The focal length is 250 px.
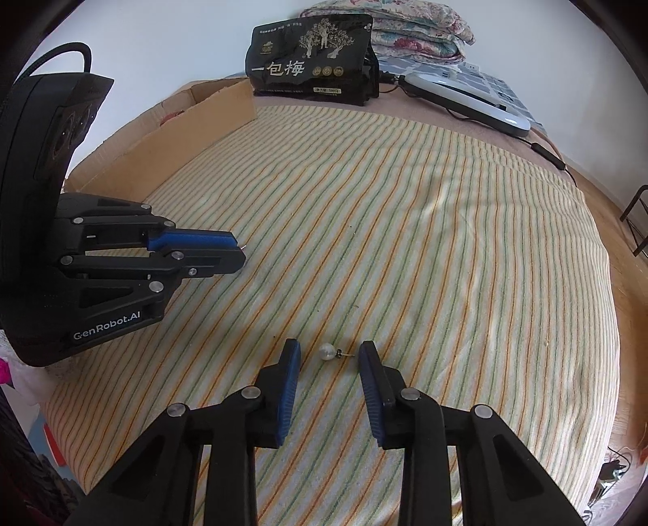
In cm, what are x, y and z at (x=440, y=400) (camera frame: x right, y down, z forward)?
(5.7, 6.0, 10.6)

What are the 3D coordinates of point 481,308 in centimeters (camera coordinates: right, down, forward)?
(9.5, 1.6, 13.1)

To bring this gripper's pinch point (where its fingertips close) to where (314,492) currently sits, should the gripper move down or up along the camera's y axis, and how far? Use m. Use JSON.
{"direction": "down", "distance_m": 0.064}

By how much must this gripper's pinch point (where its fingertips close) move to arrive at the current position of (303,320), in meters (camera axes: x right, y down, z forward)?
(-0.014, -0.015, 0.006)

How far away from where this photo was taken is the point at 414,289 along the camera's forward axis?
140 millimetres

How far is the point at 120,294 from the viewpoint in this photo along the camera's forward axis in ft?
0.260

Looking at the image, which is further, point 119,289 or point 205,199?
point 205,199

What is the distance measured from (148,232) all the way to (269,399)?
12.0 cm

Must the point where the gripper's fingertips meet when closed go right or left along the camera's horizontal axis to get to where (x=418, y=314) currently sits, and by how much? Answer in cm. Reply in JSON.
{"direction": "right", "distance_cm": 5.1}

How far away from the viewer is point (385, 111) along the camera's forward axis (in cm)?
28.6

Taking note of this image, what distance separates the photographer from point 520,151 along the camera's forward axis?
0.239 m

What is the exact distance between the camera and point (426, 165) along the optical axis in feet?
0.656

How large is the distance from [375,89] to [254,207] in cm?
30.8

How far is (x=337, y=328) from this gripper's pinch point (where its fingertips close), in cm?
1.3

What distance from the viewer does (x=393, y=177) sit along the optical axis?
0.192m

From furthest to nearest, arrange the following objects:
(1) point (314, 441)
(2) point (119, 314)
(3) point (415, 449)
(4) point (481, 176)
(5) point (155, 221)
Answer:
(4) point (481, 176) > (5) point (155, 221) > (1) point (314, 441) > (2) point (119, 314) > (3) point (415, 449)

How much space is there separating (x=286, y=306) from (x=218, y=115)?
0.250 meters

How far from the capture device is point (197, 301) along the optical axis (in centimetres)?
14.4

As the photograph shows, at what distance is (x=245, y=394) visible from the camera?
7.4 centimetres

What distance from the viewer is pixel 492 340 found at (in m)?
0.120

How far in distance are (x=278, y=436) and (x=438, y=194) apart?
19.6 centimetres

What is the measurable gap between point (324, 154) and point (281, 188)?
60 millimetres

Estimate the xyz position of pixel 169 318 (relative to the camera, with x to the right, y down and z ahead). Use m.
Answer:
(-0.102, 0.024, 0.137)

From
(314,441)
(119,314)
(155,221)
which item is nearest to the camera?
(119,314)

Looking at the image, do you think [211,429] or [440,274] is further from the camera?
[440,274]

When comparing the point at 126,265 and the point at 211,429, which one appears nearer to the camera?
the point at 211,429

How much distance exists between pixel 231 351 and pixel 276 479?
7.4 centimetres
